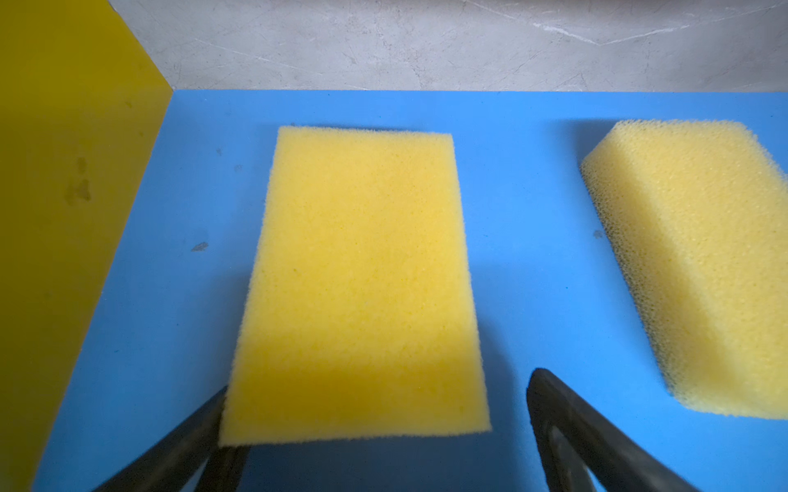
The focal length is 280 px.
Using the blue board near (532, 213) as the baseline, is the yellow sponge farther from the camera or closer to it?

closer

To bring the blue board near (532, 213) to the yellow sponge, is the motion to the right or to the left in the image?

left

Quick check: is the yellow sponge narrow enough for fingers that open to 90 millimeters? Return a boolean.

true

